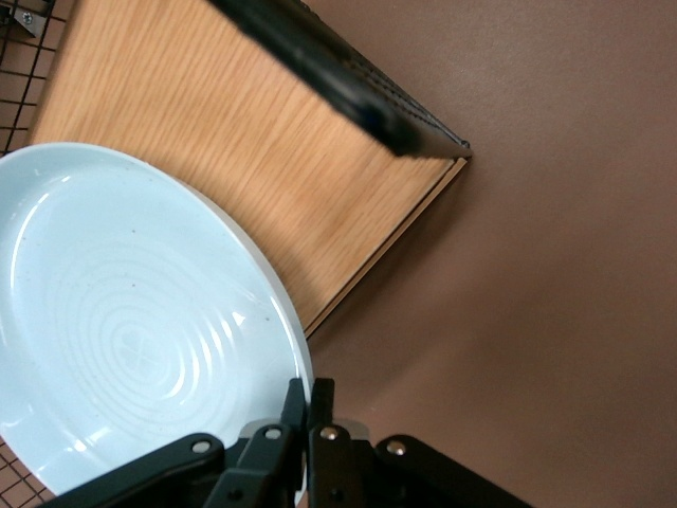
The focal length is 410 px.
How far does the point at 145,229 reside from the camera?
0.16 metres

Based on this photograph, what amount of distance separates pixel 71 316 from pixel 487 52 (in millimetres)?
285

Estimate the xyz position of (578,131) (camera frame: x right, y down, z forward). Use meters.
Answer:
(0.150, -0.078, 0.257)

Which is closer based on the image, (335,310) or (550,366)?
(550,366)

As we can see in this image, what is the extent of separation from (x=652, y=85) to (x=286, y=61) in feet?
0.92

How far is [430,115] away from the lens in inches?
11.02

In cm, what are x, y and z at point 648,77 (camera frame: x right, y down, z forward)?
(18.1, -10.5, 23.9)

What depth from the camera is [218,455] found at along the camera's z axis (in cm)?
10.9

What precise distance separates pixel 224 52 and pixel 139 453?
0.19 metres

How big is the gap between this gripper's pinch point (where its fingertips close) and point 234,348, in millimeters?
40

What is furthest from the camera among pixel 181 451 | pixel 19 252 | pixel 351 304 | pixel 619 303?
pixel 351 304

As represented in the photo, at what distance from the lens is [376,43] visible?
286mm

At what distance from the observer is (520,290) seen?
291 mm

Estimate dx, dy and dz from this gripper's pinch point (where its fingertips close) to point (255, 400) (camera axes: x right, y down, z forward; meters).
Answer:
(-0.025, 0.000, 0.006)

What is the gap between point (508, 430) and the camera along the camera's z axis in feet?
1.04

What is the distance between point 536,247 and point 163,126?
242mm

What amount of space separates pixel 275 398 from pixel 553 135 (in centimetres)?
23.3

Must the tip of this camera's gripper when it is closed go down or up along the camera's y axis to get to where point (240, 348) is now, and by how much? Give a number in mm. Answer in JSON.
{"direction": "up", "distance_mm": 22}

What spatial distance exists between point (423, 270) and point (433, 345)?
0.06 m

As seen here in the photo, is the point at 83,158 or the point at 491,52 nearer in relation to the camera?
the point at 83,158

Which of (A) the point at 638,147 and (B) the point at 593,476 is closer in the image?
(A) the point at 638,147

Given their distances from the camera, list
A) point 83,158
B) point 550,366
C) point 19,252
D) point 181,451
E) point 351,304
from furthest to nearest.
point 351,304 → point 550,366 → point 19,252 → point 83,158 → point 181,451

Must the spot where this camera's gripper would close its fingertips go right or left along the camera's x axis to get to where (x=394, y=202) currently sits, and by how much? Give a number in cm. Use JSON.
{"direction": "right", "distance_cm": 2.9}

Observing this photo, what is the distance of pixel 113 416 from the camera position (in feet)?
0.68

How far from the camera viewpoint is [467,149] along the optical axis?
0.807 ft

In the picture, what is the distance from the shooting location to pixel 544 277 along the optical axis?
0.28 meters

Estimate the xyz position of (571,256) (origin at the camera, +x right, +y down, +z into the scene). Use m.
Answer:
(0.156, 0.001, 0.274)
